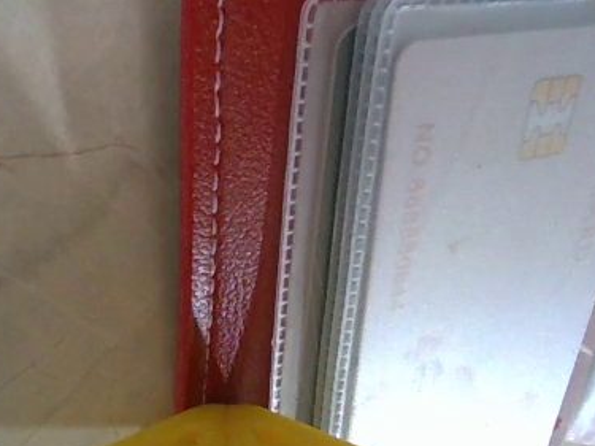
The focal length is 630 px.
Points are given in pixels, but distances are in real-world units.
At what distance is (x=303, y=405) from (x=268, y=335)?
0.016m

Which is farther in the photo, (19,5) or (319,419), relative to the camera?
(319,419)

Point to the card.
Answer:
(502,249)

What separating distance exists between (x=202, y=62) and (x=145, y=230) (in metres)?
0.022

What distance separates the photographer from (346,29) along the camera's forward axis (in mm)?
74

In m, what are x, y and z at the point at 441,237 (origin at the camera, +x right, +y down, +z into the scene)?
(0.019, 0.002, 0.088)

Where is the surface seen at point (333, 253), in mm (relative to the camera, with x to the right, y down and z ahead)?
(5, 4, 85)

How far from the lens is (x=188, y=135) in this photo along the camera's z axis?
0.237ft

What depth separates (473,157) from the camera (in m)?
0.084

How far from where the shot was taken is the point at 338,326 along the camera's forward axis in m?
0.088

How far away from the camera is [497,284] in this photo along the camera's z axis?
9.7 centimetres

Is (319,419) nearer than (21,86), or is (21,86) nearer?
(21,86)

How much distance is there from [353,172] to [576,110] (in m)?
0.034

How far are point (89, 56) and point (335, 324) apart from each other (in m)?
0.048

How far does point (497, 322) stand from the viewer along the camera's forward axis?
10.2 centimetres

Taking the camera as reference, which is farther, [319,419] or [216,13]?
[319,419]

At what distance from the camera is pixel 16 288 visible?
7.2 cm

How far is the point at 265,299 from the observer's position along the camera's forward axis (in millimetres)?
85
